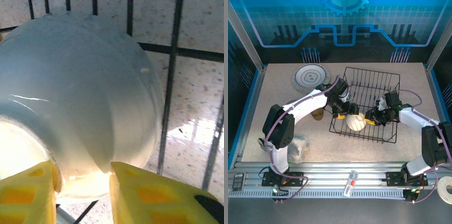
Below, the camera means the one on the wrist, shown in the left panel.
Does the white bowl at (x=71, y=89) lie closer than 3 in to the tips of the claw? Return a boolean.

True

